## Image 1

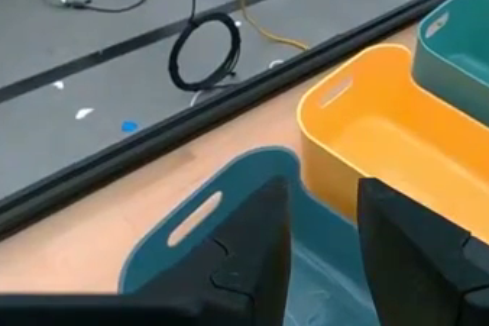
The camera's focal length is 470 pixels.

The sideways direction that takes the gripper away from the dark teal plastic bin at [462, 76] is left.
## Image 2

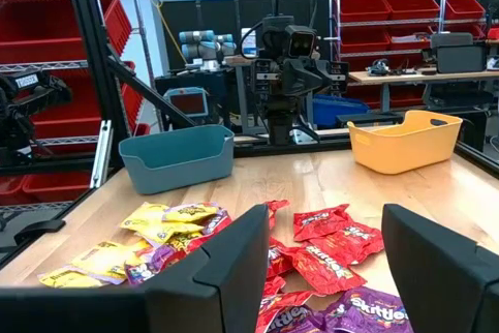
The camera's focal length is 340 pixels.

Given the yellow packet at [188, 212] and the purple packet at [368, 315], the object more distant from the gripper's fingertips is the yellow packet.
